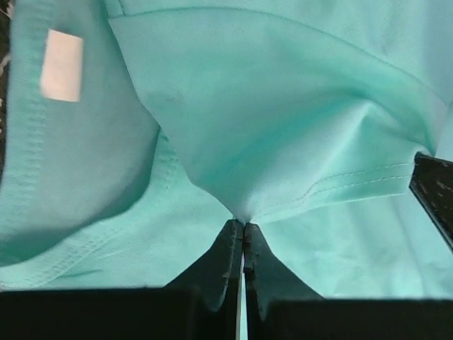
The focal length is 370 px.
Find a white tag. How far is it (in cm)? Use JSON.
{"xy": [62, 64], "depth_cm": 13.6}
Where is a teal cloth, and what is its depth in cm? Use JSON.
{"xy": [269, 91], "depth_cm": 17.7}
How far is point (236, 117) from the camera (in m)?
0.17
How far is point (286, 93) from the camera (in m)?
0.18
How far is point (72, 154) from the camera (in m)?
0.17
